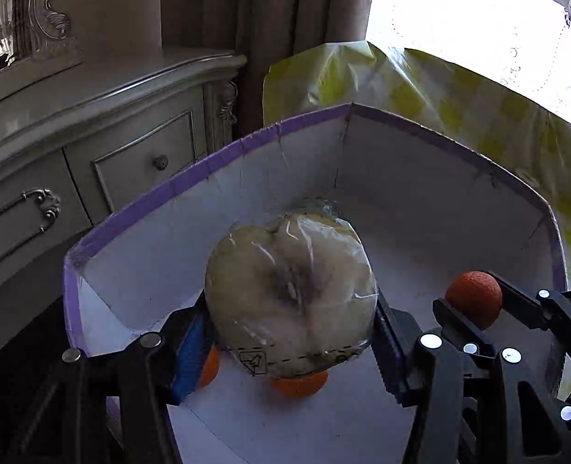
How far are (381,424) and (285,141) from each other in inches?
9.90

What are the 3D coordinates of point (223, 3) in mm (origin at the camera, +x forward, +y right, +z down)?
(478, -145, -507)

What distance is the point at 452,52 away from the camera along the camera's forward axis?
450 mm

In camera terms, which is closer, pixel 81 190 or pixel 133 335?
pixel 133 335

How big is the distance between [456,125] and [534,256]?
0.362 metres

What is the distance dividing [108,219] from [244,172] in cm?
11.8

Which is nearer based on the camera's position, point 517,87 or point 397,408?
point 397,408

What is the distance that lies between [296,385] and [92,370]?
0.138 m

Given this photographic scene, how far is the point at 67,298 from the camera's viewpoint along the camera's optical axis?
108mm

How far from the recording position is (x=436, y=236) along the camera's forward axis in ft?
0.970

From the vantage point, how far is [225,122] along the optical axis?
1.817 feet

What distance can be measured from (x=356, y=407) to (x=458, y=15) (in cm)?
70.2

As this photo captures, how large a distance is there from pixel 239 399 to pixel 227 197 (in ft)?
0.520

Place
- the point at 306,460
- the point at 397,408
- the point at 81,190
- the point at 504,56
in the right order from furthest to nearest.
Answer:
the point at 504,56
the point at 81,190
the point at 397,408
the point at 306,460

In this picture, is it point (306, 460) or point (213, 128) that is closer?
point (306, 460)

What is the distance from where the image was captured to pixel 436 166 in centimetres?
26.4

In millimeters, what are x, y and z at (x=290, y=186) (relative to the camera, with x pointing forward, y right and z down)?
(287, 5, -46)

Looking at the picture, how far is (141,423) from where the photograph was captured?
0.048m

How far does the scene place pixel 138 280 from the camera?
181 millimetres

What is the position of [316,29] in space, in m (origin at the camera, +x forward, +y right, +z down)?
(0.419, 0.054, -0.363)

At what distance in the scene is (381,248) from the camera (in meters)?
0.296

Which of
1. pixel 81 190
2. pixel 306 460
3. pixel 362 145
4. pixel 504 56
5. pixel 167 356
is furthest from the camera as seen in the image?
pixel 504 56

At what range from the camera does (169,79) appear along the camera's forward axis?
361 millimetres
